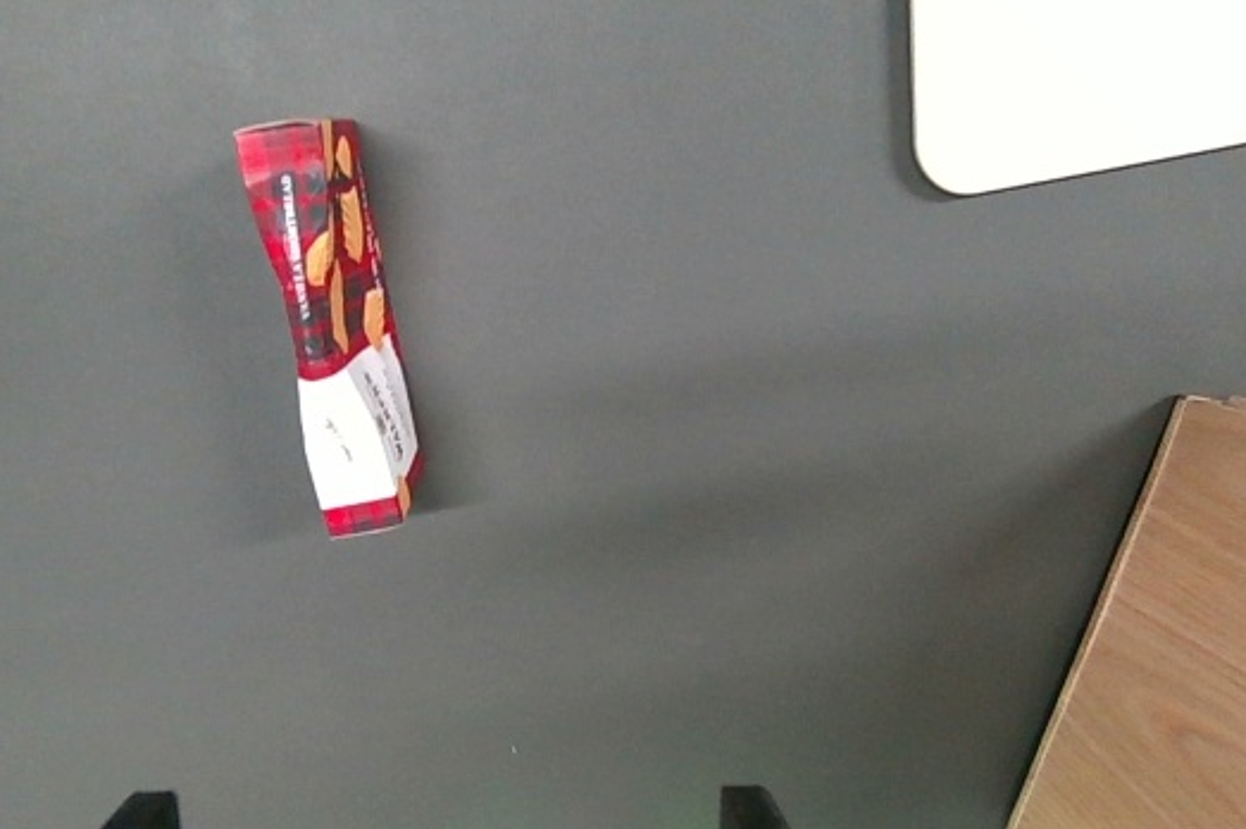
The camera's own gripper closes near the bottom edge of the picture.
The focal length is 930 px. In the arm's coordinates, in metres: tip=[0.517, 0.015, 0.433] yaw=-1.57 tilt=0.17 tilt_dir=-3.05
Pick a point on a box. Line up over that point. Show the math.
Box: pixel (301, 165)
Where the gripper would land: (474, 353)
Error right in the picture: about -0.078 m
Error up in the picture: about 0.109 m
Picture right, in the arm's axes = (cos(yaw), sin(yaw)) = (cos(-1.57), sin(-1.57)) = (0.001, -1.000)
Picture up, in the arm's axes = (-sin(yaw), cos(yaw)) = (1.000, 0.001)
Move = error right * picture right + error up * picture up = -0.078 * (0.001, -1.000) + 0.109 * (1.000, 0.001) = (0.109, 0.078) m
New position = tip + move = (0.517, 0.015) + (0.109, 0.078) = (0.626, 0.093) m
Distance to move = sqrt(0.109^2 + 0.078^2) = 0.134 m
Lined up to begin with (within 0.02 m)? 0.134 >= 0.02, so no
